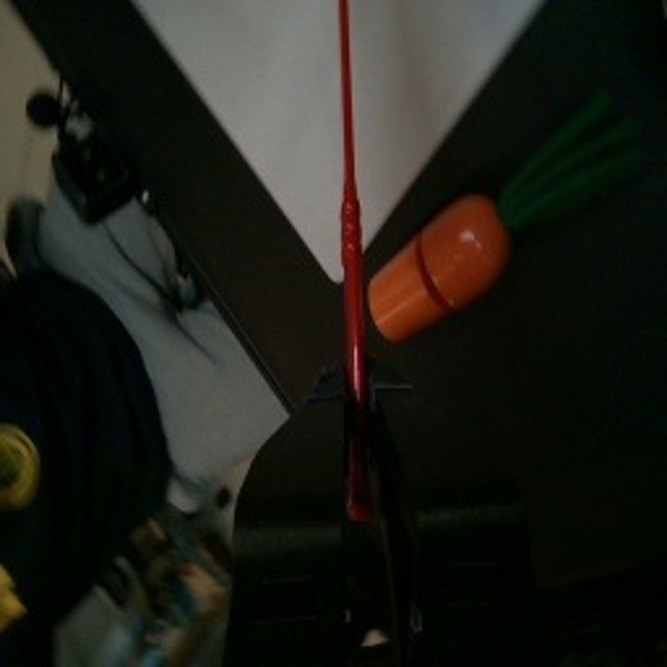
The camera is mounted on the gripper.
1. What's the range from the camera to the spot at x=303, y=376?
0.33 m
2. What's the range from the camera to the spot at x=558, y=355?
0.21 m
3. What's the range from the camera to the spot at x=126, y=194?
0.34 m
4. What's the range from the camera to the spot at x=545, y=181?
0.18 m
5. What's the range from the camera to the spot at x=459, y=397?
0.26 m
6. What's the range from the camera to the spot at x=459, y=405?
0.26 m
